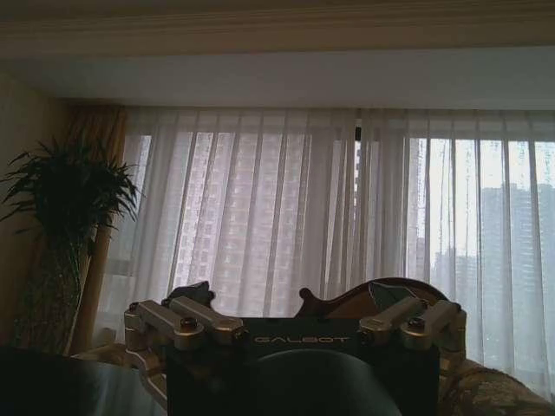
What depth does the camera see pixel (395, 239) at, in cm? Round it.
243 cm
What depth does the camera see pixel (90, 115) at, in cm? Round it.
290 cm
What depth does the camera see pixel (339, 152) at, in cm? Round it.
263 cm
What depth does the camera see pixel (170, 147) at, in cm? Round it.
289 cm
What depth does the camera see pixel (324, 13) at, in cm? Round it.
184 cm
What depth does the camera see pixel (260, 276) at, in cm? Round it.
252 cm
